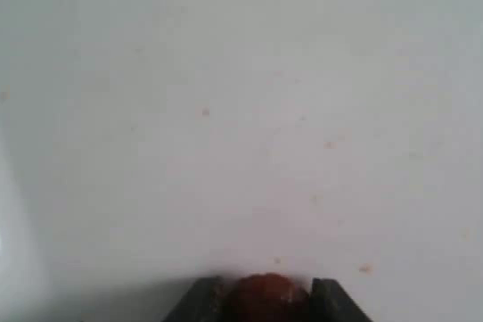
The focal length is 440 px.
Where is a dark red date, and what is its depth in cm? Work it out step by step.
Pixel: (264, 317)
Endpoints: (224, 320), (307, 319)
Size in pixels = √((307 - 224)² + (320 - 319)²) = 83 px
True size ≈ 2.1 cm
Depth = focal length × true size / size in pixels = 440 × 2.1 / 83 = 11.1 cm
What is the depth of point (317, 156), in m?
0.12
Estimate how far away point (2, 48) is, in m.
0.10
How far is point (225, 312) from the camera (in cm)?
11.1
